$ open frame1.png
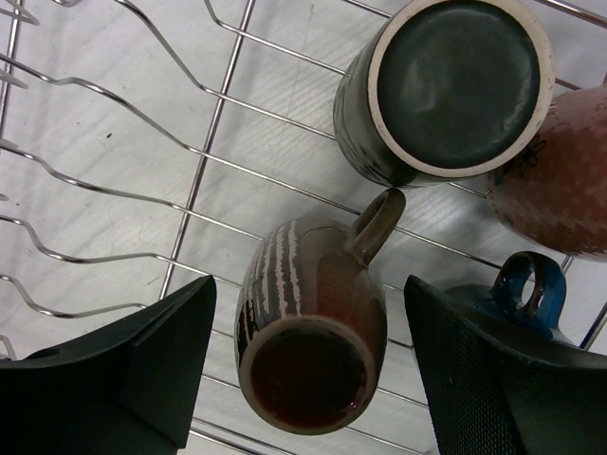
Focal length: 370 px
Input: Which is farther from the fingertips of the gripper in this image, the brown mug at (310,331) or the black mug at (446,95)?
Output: the black mug
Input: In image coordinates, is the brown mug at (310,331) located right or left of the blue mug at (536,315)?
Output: left
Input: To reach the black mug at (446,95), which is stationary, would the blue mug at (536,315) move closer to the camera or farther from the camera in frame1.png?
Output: closer
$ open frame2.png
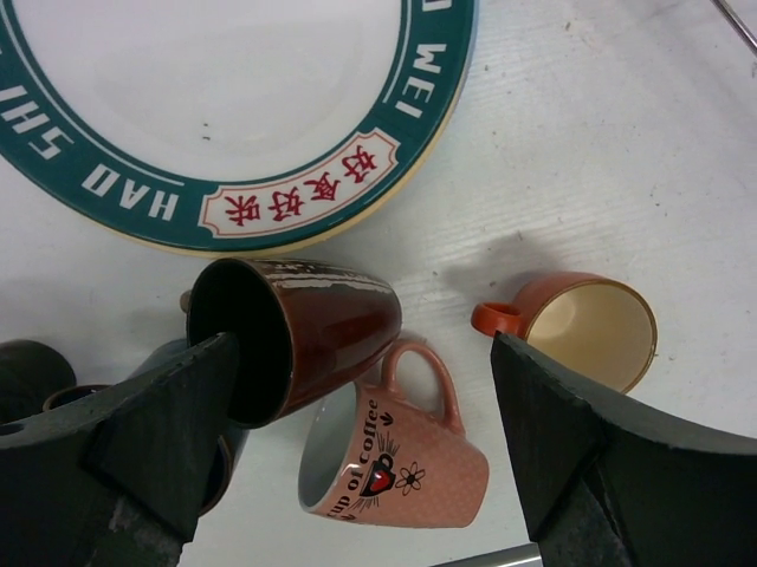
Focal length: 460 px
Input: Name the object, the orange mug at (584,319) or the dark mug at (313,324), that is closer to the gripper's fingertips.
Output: the dark mug
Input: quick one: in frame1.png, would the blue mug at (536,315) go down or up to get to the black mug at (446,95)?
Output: up
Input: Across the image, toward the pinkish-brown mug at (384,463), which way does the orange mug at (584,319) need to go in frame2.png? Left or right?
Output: left
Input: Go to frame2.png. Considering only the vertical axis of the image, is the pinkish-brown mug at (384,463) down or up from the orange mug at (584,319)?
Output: down
